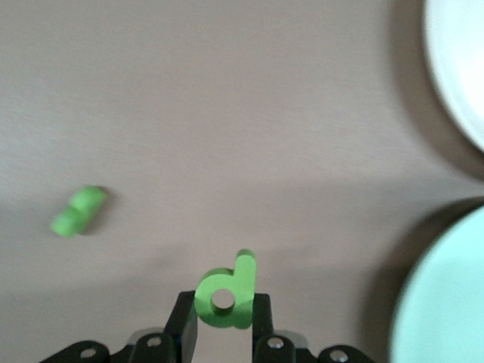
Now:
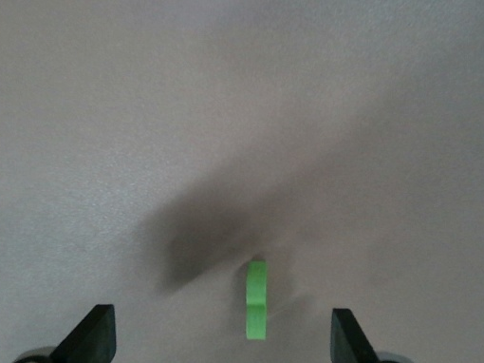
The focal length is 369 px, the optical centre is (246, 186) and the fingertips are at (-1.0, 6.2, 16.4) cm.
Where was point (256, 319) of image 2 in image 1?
[64, 217]
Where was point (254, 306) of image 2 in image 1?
[71, 208]
